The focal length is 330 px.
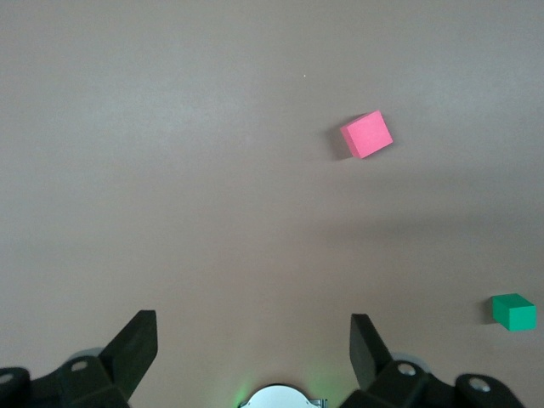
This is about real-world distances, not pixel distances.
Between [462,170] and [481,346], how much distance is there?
14.88 inches

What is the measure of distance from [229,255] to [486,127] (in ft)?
1.75

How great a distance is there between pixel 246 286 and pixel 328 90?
404 mm

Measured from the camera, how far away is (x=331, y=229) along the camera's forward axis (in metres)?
0.64

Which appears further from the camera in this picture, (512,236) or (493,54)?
(512,236)

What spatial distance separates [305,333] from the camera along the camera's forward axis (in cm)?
68.4

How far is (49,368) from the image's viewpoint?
0.71m

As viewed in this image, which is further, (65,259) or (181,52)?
(65,259)

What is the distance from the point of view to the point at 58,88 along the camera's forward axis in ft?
1.93

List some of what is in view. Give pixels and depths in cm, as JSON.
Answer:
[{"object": "green cube", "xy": [513, 311], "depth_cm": 61.5}, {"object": "pink cube", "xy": [367, 134], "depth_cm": 54.6}]

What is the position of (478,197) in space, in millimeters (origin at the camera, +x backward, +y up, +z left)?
(-622, 19, -389)

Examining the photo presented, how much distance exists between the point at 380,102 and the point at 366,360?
546 millimetres

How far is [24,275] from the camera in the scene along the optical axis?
66.5 cm

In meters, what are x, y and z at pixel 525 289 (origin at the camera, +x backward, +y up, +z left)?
(-0.660, -0.165, -0.507)

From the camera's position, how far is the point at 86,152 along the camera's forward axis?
2.007 ft

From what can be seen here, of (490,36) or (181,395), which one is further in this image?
(181,395)

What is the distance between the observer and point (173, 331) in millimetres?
687

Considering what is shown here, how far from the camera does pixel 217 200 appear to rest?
24.72 inches
